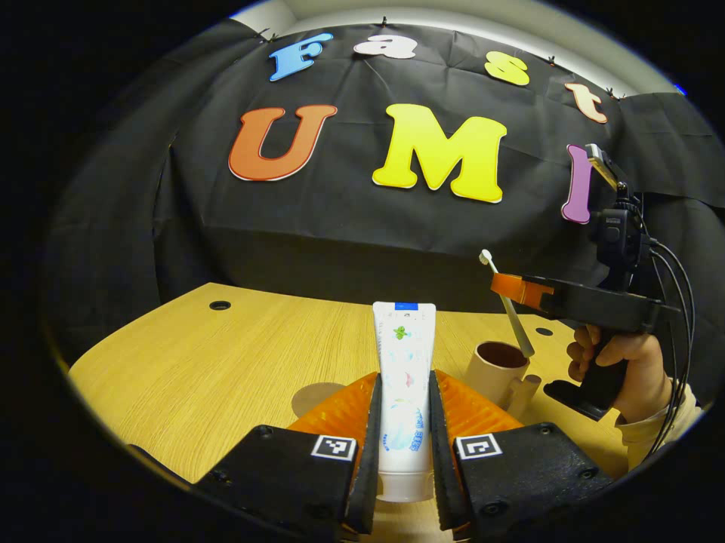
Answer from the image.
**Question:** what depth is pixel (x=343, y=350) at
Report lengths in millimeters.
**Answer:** 395

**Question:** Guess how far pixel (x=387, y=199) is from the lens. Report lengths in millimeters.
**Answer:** 572

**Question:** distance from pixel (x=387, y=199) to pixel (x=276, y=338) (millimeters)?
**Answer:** 439

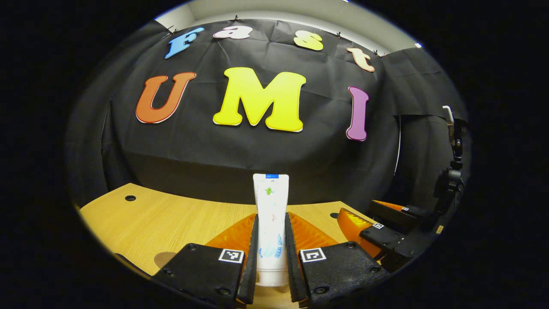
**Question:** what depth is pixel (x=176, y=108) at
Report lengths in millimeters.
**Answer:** 411

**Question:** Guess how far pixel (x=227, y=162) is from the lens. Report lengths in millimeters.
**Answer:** 478

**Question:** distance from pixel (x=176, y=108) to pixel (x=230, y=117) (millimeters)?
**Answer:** 246

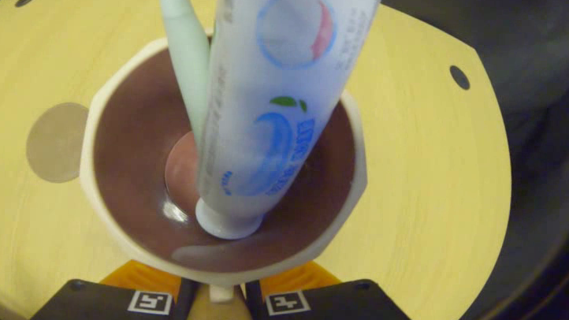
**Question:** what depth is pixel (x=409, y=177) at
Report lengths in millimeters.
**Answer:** 261

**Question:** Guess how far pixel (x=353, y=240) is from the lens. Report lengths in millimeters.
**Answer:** 226

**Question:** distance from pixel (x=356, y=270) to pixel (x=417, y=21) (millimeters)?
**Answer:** 455

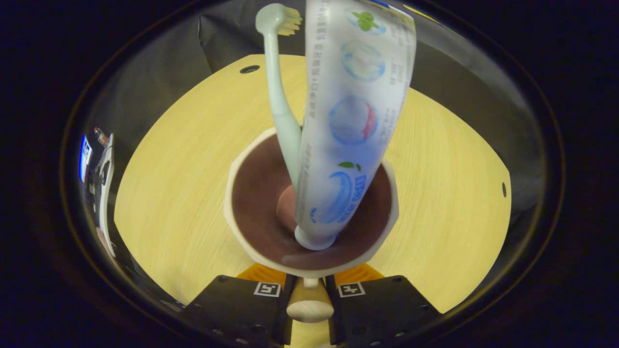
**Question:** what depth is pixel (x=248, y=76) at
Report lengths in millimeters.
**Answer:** 266

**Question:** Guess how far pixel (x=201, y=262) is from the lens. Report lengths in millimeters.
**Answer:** 165

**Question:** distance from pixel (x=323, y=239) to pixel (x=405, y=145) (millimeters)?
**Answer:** 222

